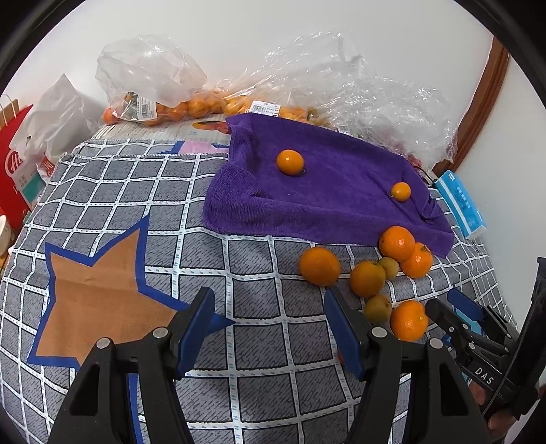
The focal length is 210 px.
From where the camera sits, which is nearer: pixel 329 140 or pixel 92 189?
pixel 92 189

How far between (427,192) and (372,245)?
20.6 centimetres

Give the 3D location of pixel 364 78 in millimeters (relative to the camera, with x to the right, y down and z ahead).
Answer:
(188, -316, 296)

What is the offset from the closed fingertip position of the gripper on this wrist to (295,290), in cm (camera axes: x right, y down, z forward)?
(2.1, 1.0, 3.9)

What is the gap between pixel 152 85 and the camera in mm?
186

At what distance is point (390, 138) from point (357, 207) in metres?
0.229

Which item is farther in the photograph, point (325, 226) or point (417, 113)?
point (417, 113)

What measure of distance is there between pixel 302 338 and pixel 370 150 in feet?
1.146

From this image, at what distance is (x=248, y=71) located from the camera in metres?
0.300

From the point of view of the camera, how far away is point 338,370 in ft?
0.435

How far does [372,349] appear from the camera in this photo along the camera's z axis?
6.6cm

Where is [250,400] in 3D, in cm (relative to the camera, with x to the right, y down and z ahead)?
(-1.3, 10.6, 10.6)

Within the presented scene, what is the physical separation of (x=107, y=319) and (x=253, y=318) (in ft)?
0.375

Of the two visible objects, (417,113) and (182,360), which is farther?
(417,113)

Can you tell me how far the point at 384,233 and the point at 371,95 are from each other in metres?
0.293

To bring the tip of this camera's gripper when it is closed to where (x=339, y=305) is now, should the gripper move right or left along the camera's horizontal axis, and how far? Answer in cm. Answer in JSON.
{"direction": "right", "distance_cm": 3.4}

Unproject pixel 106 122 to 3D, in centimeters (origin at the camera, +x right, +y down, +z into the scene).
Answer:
(-30.8, -21.7, 26.1)

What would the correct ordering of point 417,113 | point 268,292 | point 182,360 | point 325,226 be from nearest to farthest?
1. point 182,360
2. point 268,292
3. point 325,226
4. point 417,113

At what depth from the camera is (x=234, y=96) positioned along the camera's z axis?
0.330 m

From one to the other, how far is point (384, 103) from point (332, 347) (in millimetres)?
410

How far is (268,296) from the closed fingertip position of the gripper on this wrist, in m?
0.032

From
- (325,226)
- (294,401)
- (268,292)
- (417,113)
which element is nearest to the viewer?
(294,401)

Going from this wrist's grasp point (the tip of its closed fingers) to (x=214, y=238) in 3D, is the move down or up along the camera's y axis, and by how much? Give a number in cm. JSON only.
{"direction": "up", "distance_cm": 3.3}

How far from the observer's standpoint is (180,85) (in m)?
0.220

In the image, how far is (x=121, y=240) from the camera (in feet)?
0.504

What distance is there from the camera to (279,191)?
23.4cm

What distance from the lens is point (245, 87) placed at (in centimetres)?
31.6
